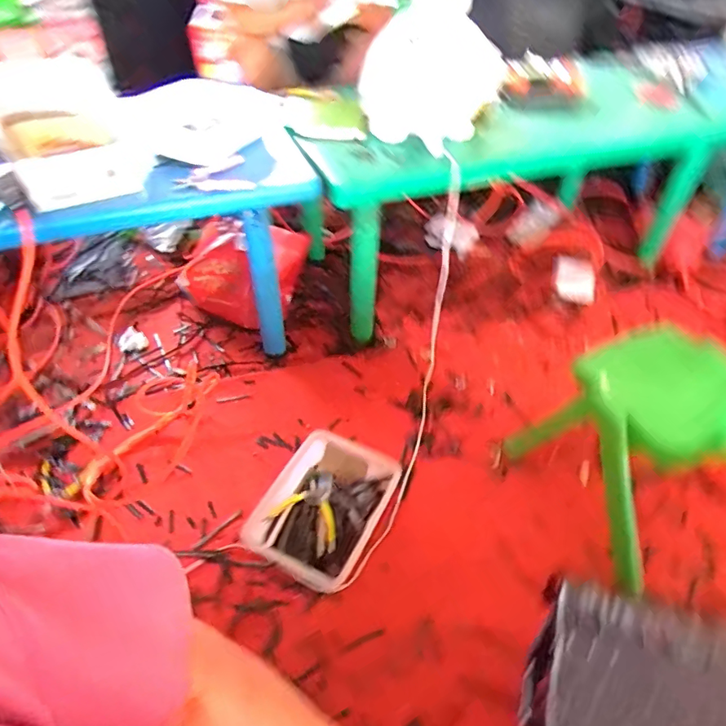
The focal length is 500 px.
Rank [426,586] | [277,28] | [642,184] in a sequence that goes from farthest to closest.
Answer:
[642,184], [277,28], [426,586]

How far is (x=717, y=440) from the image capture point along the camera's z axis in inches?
28.78

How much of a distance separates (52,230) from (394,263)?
101.9 cm

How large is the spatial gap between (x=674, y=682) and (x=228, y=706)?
37.6 centimetres

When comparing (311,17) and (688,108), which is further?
(311,17)

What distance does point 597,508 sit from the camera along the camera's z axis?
3.056 ft

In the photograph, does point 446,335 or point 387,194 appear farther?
point 446,335

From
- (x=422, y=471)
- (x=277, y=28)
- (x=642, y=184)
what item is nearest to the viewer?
(x=422, y=471)

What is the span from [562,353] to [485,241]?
0.64 m

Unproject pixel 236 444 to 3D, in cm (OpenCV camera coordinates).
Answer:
(-29.3, 19.0, 115.6)

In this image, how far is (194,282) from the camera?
146.2cm

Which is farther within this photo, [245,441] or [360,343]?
[360,343]

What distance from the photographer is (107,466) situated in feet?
3.53

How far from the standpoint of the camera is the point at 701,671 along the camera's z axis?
43.5cm

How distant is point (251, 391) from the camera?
126.9 cm

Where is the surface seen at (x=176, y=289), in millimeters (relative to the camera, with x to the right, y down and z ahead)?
(-571, -226, 1524)

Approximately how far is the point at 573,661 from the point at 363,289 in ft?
3.25

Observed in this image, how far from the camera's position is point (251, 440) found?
1.16 metres

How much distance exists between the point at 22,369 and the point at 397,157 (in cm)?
110.5

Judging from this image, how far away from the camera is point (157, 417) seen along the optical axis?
3.831ft

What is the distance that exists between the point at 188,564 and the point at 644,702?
0.77m

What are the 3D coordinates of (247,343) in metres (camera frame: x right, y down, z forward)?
(-0.325, -0.054, 1.400)

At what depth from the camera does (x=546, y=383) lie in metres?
1.41
